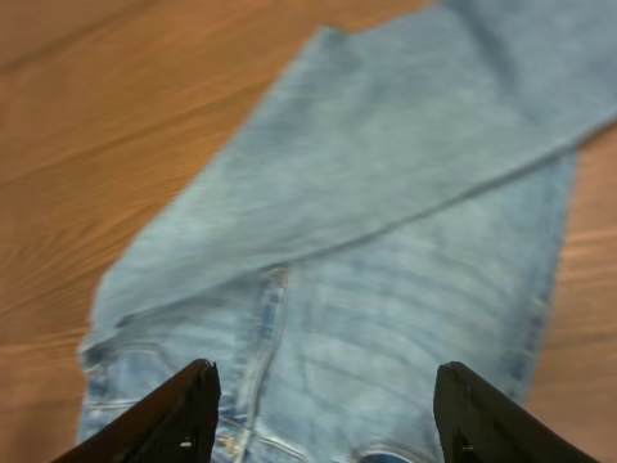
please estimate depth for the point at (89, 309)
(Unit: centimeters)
About 48 cm
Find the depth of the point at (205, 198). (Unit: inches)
About 17 in
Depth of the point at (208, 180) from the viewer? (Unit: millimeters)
About 437 mm
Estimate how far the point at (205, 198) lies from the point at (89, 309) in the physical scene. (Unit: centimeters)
About 19 cm
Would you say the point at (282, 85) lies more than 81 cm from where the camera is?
No
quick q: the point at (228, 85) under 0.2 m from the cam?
No
